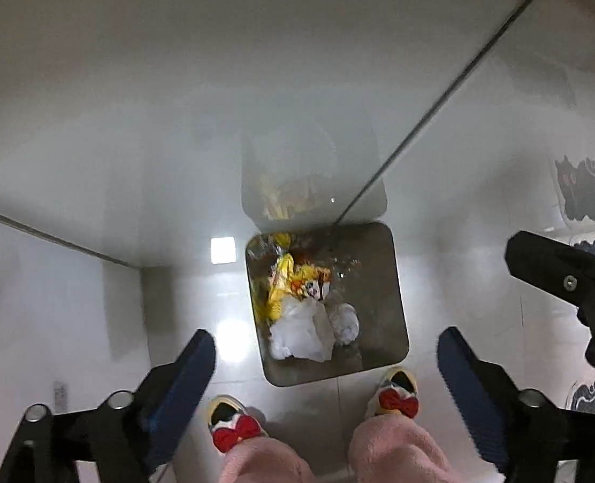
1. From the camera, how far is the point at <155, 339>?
It's 68.9 cm away.
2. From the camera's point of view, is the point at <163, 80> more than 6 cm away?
yep
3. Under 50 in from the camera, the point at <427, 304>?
yep
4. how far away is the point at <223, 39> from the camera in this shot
Somewhere near 10.5 cm.
